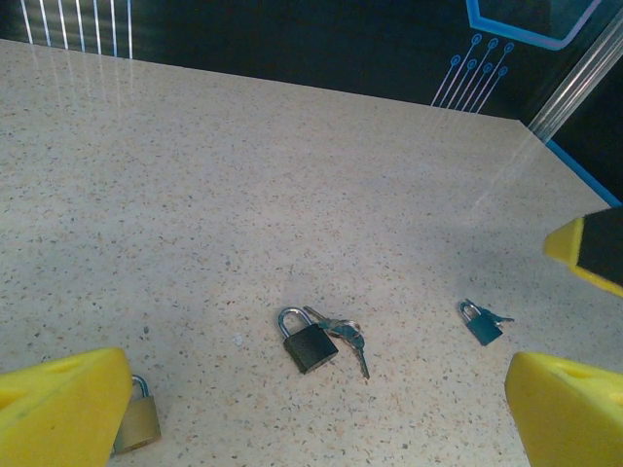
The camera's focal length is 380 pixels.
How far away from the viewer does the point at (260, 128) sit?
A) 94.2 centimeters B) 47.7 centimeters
B)
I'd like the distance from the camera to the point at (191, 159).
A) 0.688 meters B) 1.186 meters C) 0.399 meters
C)
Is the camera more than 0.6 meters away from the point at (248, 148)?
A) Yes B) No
B)
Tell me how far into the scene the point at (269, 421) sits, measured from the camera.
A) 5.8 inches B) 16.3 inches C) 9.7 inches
C)
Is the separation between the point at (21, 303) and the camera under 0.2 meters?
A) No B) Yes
A)
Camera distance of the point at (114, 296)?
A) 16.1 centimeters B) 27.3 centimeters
B)
